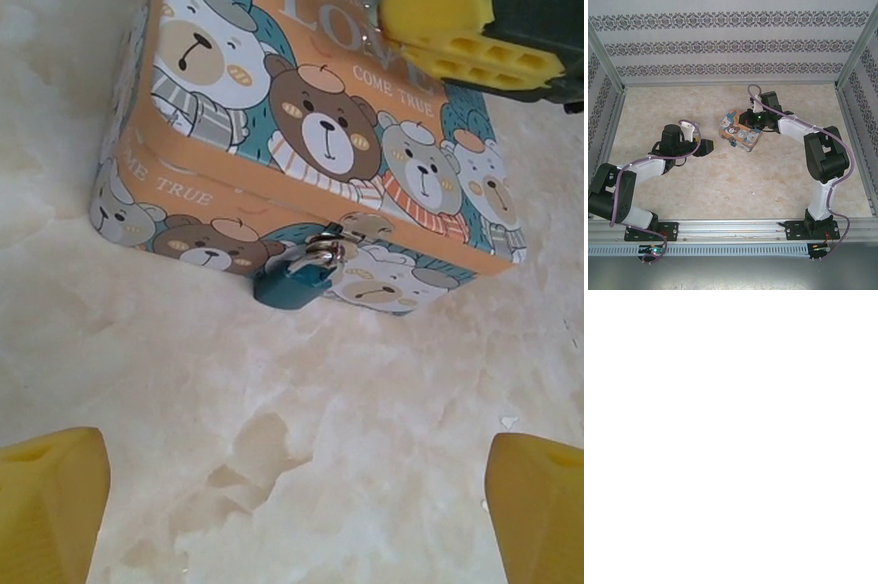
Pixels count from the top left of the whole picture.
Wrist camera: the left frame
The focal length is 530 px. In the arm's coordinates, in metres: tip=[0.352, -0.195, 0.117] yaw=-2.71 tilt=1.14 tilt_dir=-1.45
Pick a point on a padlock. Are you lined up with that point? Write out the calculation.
Padlock: at (295, 281)
Going straight down, the gripper lands at: (114, 523)
Offset right in the image ~ 0.049 m
Offset up in the image ~ 0.092 m
Image right, in the arm's axes = (cos(yaw), sin(yaw)) = (cos(-2.71), sin(-2.71)) = (-0.908, -0.418)
Image up, in the arm's axes = (-sin(yaw), cos(yaw)) = (0.418, -0.908)
Move = offset right * image right + offset up * image up = 0.049 * (-0.908, -0.418) + 0.092 * (0.418, -0.908) = (-0.006, -0.104) m
Target = tip + move = (0.352, -0.195) + (-0.006, -0.104) = (0.346, -0.299) m
Distance to move = sqrt((-0.006)**2 + (-0.104)**2) = 0.104 m
Lined up (within 0.02 m)? 0.104 >= 0.02, so no
